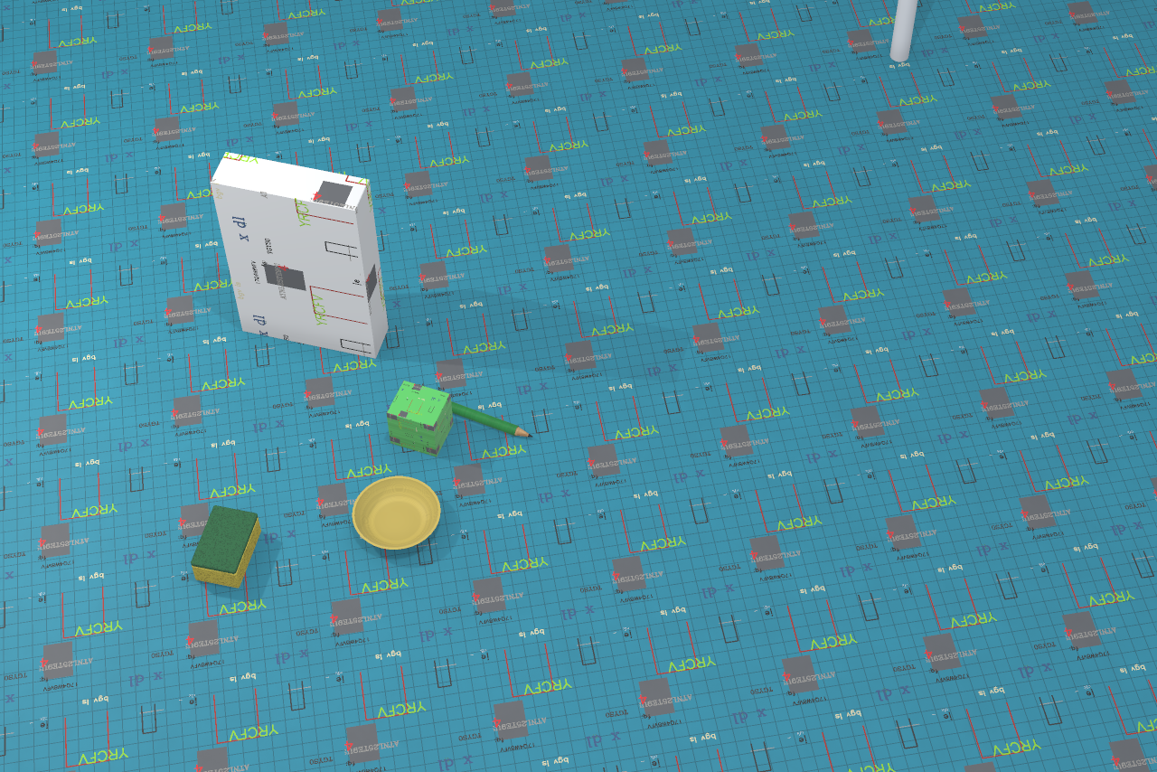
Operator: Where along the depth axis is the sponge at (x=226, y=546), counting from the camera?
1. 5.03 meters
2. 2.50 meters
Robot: 2
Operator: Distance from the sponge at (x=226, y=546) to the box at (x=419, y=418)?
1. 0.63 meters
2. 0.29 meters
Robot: 2
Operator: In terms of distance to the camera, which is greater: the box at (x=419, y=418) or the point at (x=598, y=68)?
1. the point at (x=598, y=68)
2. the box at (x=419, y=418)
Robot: 1
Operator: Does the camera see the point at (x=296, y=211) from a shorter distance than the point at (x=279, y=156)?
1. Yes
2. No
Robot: 1
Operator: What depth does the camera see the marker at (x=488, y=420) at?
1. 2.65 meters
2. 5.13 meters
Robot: 1
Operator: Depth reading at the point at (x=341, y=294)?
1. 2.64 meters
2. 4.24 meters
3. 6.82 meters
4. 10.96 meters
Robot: 1
